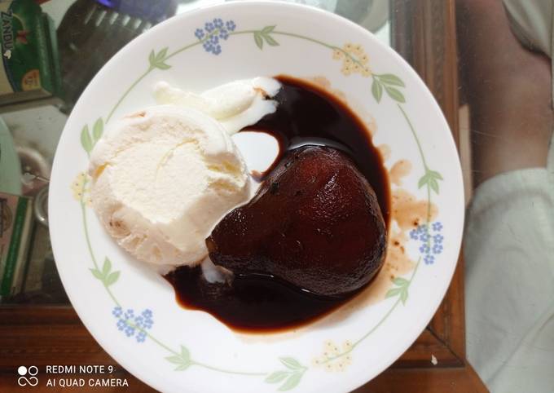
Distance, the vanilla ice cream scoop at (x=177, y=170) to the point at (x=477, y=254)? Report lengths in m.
About 0.170m.
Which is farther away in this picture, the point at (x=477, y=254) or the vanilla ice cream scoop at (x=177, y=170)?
The point at (x=477, y=254).
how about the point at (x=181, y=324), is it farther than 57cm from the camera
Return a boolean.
False
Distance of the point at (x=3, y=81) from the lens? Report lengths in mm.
About 358mm.
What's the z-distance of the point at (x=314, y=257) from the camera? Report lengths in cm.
About 28.9cm.
